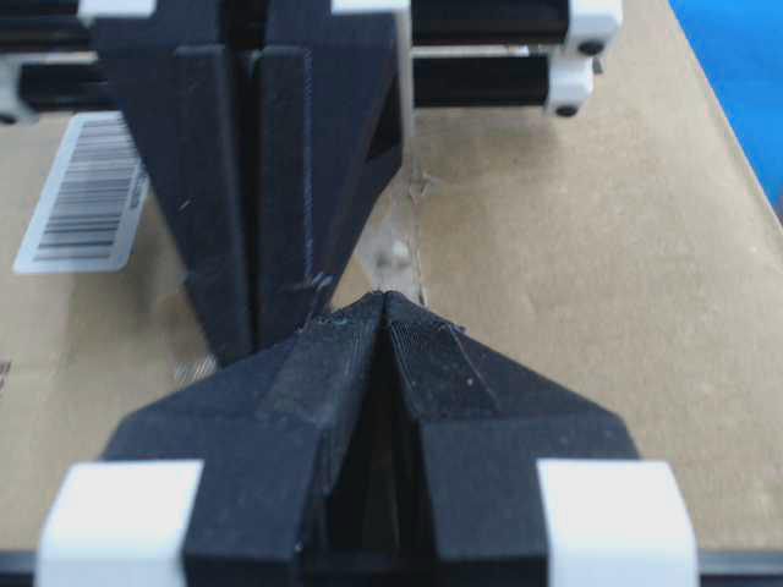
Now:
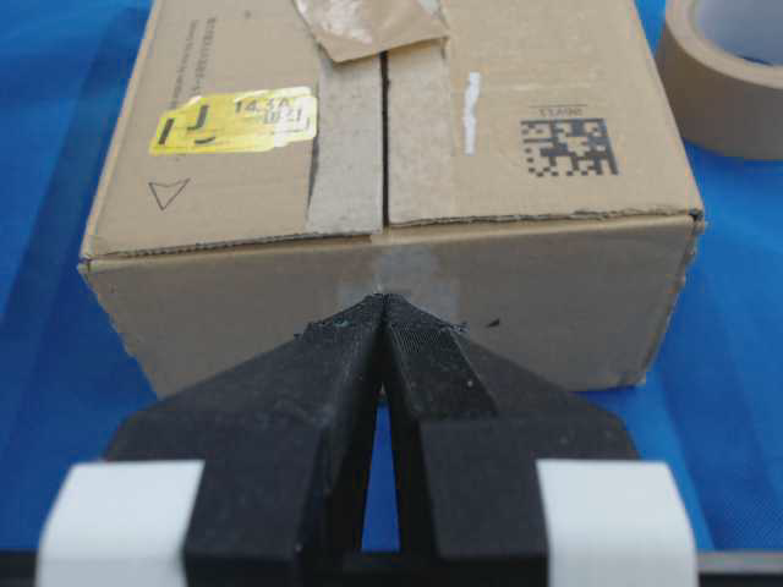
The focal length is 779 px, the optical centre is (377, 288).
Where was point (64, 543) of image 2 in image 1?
on the gripper
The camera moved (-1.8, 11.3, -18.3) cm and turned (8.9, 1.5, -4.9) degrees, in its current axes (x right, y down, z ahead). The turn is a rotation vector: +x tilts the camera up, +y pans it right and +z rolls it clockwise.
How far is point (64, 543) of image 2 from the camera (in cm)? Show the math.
Same point in image 1: it moves with the camera, so can't triangulate
Depth ≈ 6.1 cm
